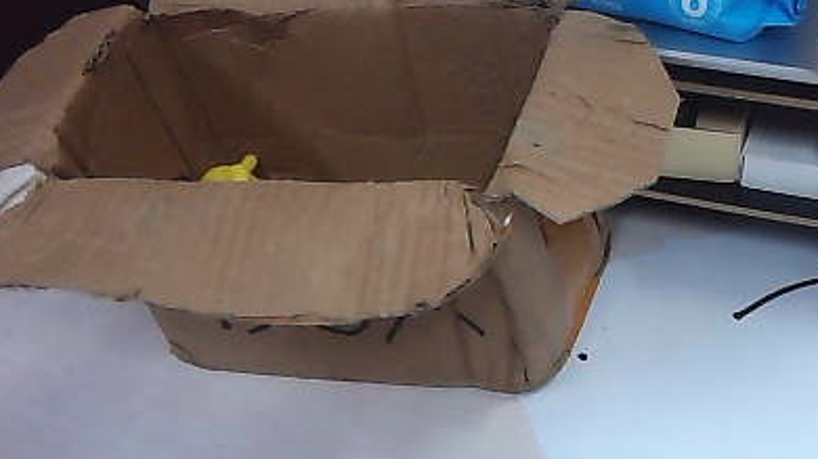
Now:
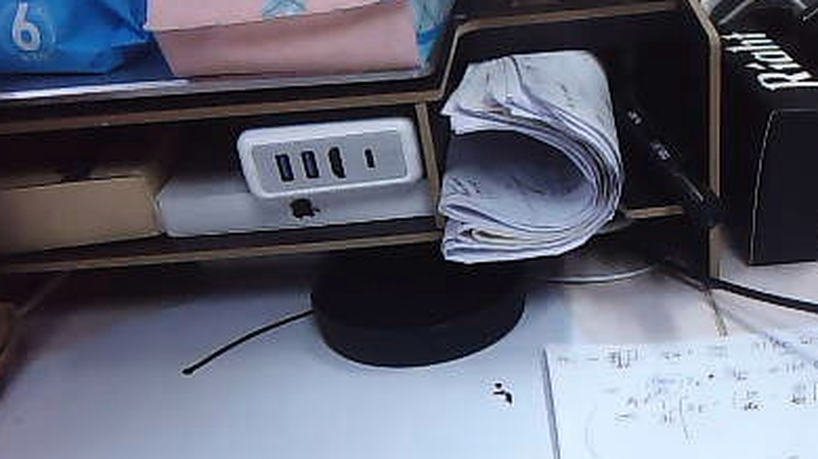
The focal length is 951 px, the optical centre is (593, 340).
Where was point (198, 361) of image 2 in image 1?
[745, 307]
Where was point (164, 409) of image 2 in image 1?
[724, 355]
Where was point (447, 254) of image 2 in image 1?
out of view
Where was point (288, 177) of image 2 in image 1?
out of view
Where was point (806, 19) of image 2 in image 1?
out of view
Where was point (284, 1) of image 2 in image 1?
out of view
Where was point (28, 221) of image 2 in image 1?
hidden
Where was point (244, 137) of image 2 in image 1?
out of view
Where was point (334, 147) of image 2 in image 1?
out of view
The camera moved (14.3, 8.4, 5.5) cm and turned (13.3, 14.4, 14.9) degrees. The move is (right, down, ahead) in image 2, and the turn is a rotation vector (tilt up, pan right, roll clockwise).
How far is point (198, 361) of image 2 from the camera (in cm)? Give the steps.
In image 1: (745, 307)
Lens distortion: small
Corrected for the turn = (745, 307) rotated by (-13.3, -14.4, -14.9) degrees = (522, 521)
Parallax in x = 522 − 198 = 324 px
Pixels from centre = 522 − 593 = -71 px
Depth = (focal length × move right − pixels from centre × move ahead) / parallax = (951 × 14.3 − (-71) × 5.5) / 324 = (13599.3 − (-390.5)) / 324 = 13989.8 / 324 = 43.2 cm
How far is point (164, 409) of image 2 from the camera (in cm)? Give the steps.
In image 1: (724, 355)
Lens distortion: small
Corrected for the turn = (724, 355) rotated by (-13.3, -14.4, -14.9) degrees = (515, 575)
Parallax in x = 515 − 164 = 351 px
Pixels from centre = 515 − 593 = -78 px
Depth = (focal length × move right − pixels from centre × move ahead) / parallax = (951 × 14.3 − (-78) × 5.5) / 351 = (13599.3 − (-429)) / 351 = 14028.3 / 351 = 40.0 cm
